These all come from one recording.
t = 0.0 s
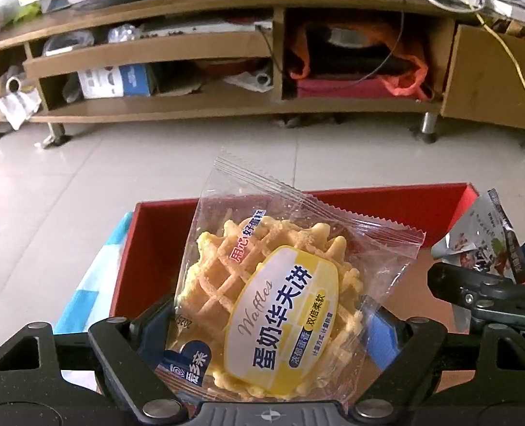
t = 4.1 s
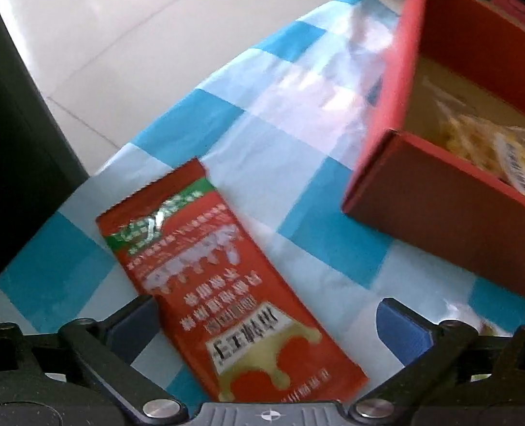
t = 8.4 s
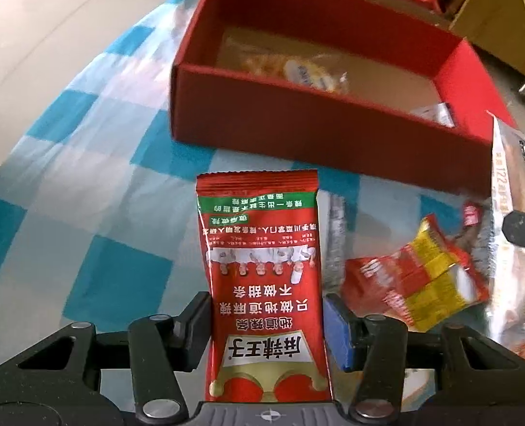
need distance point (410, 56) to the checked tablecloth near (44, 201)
38.4 cm
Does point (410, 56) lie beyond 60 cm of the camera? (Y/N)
N
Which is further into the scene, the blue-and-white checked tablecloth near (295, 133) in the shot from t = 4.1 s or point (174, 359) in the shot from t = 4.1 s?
the blue-and-white checked tablecloth near (295, 133) in the shot from t = 4.1 s
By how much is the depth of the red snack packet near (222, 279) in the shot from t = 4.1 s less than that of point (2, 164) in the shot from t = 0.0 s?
81.6 cm
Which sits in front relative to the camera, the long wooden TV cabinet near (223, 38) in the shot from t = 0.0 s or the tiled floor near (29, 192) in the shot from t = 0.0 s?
the long wooden TV cabinet
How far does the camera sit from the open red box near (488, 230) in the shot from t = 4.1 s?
14.1 cm
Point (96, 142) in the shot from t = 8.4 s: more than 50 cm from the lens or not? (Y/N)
N
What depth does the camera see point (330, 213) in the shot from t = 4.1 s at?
18.4 cm
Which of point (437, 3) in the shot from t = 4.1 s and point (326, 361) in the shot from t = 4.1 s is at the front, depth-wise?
point (326, 361) in the shot from t = 4.1 s
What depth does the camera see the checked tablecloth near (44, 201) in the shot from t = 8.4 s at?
21.2 cm
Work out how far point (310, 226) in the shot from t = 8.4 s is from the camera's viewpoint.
15.9 cm
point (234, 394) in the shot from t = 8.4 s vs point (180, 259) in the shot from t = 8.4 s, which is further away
point (180, 259) in the shot from t = 8.4 s
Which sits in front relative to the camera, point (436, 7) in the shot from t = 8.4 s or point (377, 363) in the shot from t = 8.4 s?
point (377, 363) in the shot from t = 8.4 s
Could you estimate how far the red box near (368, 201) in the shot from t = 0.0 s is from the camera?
28.1 cm
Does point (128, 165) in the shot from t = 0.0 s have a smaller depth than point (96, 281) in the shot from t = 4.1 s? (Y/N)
N
